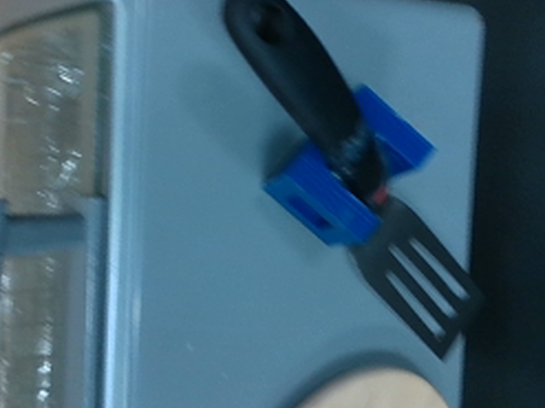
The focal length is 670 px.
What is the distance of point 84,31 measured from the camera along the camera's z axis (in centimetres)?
26.8

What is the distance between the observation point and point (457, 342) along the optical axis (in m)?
0.352

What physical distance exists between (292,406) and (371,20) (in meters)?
0.178

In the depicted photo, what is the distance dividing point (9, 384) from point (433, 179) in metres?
0.260

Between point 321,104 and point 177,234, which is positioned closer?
point 321,104

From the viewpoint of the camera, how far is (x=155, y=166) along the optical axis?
0.873 feet

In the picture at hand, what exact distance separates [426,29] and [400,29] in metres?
0.016

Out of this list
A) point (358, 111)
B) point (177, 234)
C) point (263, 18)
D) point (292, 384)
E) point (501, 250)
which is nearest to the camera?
point (263, 18)

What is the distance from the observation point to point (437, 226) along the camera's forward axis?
336 mm

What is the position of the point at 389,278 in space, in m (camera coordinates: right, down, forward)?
(0.055, 0.035, 0.322)

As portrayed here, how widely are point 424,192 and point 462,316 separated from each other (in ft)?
0.224

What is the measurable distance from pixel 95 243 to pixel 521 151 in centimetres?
35.7

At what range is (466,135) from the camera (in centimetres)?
33.9

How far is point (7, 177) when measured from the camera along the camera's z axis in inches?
14.78

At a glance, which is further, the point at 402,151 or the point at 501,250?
the point at 501,250

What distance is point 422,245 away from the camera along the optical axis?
0.330 meters

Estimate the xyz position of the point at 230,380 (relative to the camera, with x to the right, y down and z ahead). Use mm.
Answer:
(-18, 75, 290)

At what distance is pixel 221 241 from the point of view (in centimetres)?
28.2

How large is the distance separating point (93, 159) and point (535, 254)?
13.73 inches

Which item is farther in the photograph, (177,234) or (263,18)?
(177,234)

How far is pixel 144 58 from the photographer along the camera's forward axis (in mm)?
260

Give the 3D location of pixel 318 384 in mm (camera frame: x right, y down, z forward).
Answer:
(21, 82, 311)

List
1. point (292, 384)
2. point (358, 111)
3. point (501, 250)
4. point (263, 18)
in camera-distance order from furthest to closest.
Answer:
point (501, 250), point (292, 384), point (358, 111), point (263, 18)
